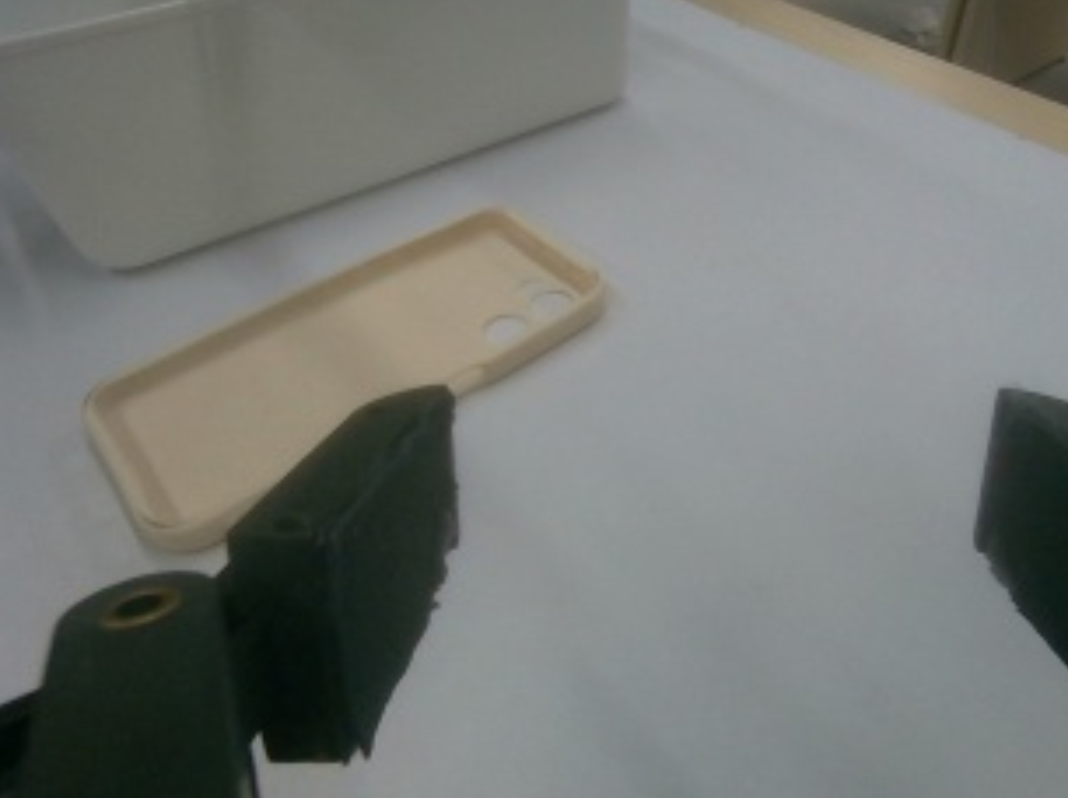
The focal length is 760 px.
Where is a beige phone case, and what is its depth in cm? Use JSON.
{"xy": [453, 306], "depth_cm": 29.1}
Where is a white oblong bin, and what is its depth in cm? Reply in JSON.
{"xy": [201, 92], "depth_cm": 27.9}
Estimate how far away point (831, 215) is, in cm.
33.4
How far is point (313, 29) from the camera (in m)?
0.289
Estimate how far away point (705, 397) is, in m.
0.259
